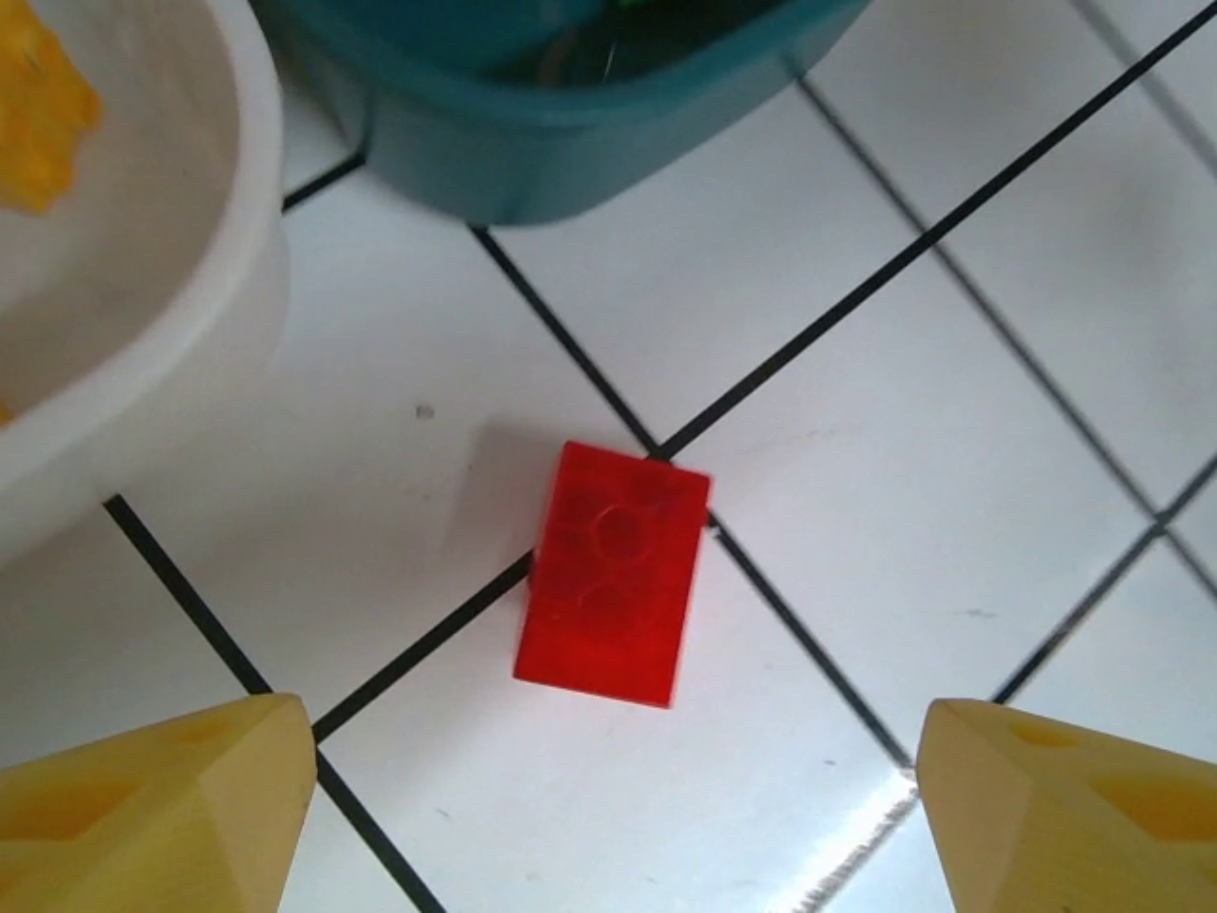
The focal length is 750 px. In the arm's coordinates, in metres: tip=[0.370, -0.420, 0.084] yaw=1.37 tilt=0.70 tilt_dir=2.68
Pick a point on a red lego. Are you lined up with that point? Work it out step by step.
Red lego: at (611, 581)
Going straight down, the gripper lands at: (557, 695)
Offset right in the image ≈ 0.010 m
Offset up in the image ≈ 0.021 m
Image right, in the arm's axes = (cos(yaw), sin(yaw)) = (cos(1.37), sin(1.37)) = (0.199, 0.980)
Image up, in the arm's axes = (-sin(yaw), cos(yaw)) = (-0.980, 0.199)
Move = offset right × image right + offset up × image up = 0.010 × (0.199, 0.980) + 0.021 × (-0.980, 0.199) = (-0.019, 0.014) m
Goal = tip + move = (0.370, -0.420) + (-0.019, 0.014) = (0.351, -0.406) m
Length of the move = √((-0.019)² + 0.014²) = 0.024 m
Lined up (within 0.02 m)? 0.024 ≥ 0.02, so no
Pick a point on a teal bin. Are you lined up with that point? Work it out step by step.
Teal bin: at (508, 113)
Going straight down, the gripper lands at: (557, 695)
Offset right in the image ≈ -0.015 m
Offset up in the image ≈ 0.090 m
Image right, in the arm's axes = (cos(yaw), sin(yaw)) = (cos(1.37), sin(1.37)) = (0.199, 0.980)
Image up, in the arm's axes = (-sin(yaw), cos(yaw)) = (-0.980, 0.199)
Move = offset right × image right + offset up × image up = -0.015 × (0.199, 0.980) + 0.090 × (-0.980, 0.199) = (-0.091, 0.003) m
Goal = tip + move = (0.370, -0.420) + (-0.091, 0.003) = (0.279, -0.417) m
Length of the move = √((-0.091)² + 0.003²) = 0.091 m
Lined up (within 0.02 m)? 0.091 ≥ 0.02, so no
